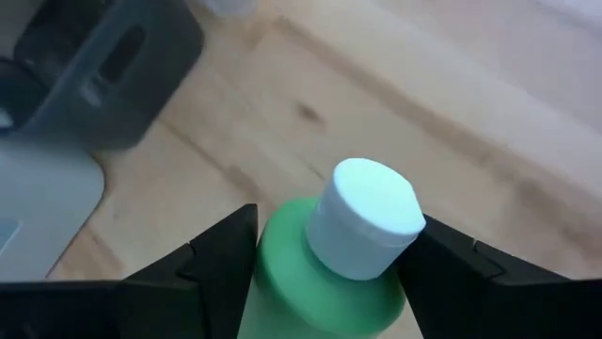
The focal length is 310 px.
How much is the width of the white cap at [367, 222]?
2.5 cm
